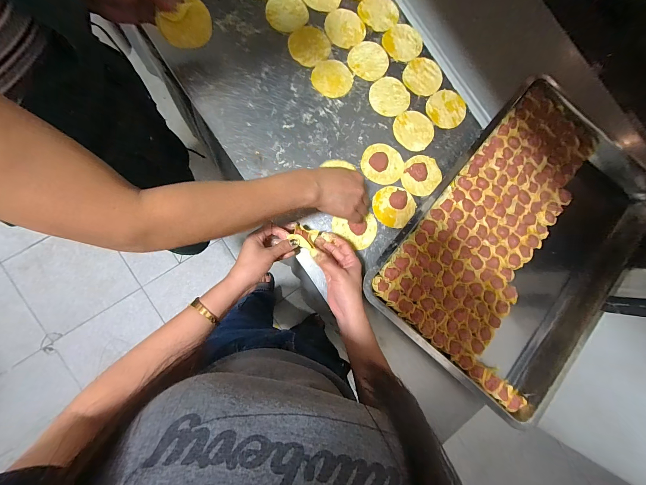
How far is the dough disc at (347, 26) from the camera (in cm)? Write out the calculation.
Opposite edges: (324, 29), (366, 29)
True size ≈ 8.6 cm
Size in pixels = 366 - 324 = 42 px
Focal length ≈ 280 px
Depth = focal length × true size / size in pixels = 280 × 8.6 / 42 = 57.3 cm
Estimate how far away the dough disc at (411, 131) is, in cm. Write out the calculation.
Opposite edges: (392, 131), (434, 131)
True size ≈ 8.6 cm
Size in pixels = 434 - 392 = 42 px
Depth = focal length × true size / size in pixels = 280 × 8.6 / 42 = 57.3 cm
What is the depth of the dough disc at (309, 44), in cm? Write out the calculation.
Opposite edges: (294, 31), (315, 65)
True size ≈ 8.1 cm
Size in pixels = √((315 - 294)² + (65 - 31)²) = 40 px
Depth = focal length × true size / size in pixels = 280 × 8.1 / 40 = 56.7 cm
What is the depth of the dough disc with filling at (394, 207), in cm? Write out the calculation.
Opposite edges: (372, 207), (416, 207)
True size ≈ 8.6 cm
Size in pixels = 416 - 372 = 44 px
Depth = focal length × true size / size in pixels = 280 × 8.6 / 44 = 54.7 cm
